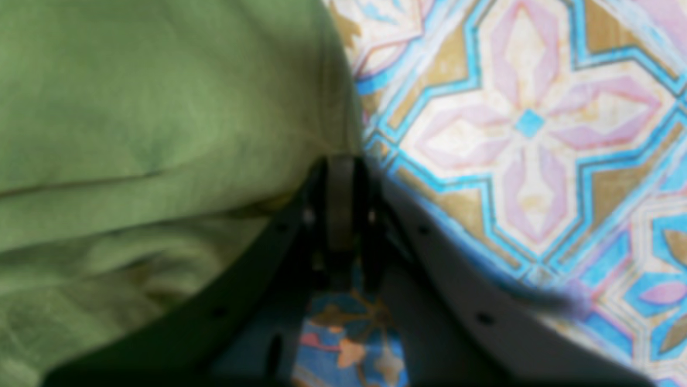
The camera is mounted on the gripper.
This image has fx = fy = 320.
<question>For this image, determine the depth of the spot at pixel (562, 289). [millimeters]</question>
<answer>Close to 115 mm.</answer>
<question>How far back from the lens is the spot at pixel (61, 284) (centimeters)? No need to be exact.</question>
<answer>The camera is 14 cm from the spot at pixel (61, 284).</answer>
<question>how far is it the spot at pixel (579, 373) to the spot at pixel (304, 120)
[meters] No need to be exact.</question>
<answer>They're about 0.10 m apart.</answer>
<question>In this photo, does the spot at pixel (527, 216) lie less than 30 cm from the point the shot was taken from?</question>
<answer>Yes.</answer>
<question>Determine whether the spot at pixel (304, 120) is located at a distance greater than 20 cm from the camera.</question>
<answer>No.</answer>
